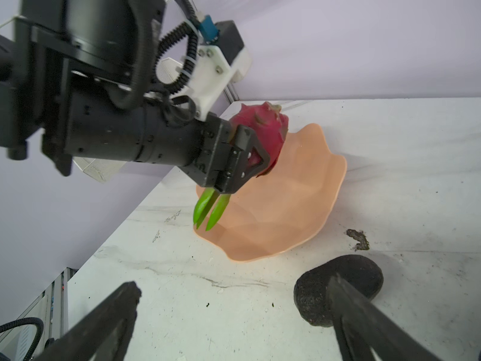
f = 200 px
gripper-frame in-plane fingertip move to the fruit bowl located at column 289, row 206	9.8cm right, then 10.6cm down
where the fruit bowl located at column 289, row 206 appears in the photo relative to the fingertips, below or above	above
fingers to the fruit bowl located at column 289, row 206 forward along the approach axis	22.4cm
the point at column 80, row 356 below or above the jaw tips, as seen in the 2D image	below
